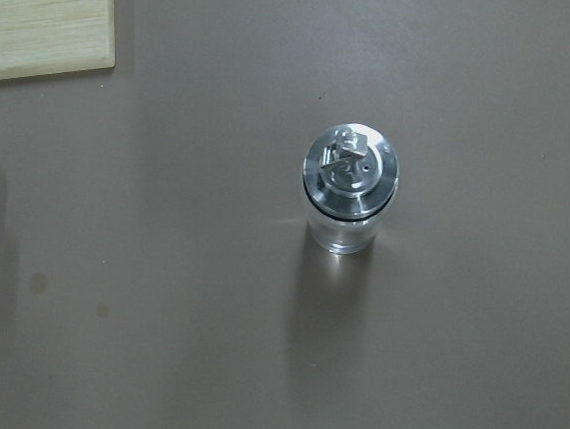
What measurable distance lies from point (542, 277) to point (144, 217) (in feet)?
1.153

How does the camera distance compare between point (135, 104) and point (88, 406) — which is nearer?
point (88, 406)

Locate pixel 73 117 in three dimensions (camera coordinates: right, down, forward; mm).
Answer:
(-202, -93, 443)

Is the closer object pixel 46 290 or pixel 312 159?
pixel 312 159

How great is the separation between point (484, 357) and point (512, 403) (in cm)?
4.2

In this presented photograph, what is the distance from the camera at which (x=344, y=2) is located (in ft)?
1.442

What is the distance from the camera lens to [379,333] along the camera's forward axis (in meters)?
0.391

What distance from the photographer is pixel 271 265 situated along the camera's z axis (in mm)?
407

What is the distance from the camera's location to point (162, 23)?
45.1cm

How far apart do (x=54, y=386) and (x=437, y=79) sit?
1.439 ft

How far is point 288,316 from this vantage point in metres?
0.399

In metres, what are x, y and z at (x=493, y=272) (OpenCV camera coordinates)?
(0.177, 0.049, 0.391)

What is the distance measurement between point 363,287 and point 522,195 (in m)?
0.159

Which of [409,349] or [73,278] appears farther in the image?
[73,278]

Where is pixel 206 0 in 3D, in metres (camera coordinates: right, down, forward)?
(-0.077, -0.208, 0.451)

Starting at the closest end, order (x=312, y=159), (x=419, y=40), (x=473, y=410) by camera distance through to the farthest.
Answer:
(x=312, y=159) < (x=473, y=410) < (x=419, y=40)

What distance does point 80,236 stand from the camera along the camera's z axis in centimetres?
42.5

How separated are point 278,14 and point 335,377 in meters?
0.337

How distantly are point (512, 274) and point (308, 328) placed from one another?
17.9cm

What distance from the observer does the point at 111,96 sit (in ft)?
1.454

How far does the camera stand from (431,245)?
39.9cm

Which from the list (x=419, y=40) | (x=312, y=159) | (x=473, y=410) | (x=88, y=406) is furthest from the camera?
(x=419, y=40)

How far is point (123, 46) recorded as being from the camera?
0.450m
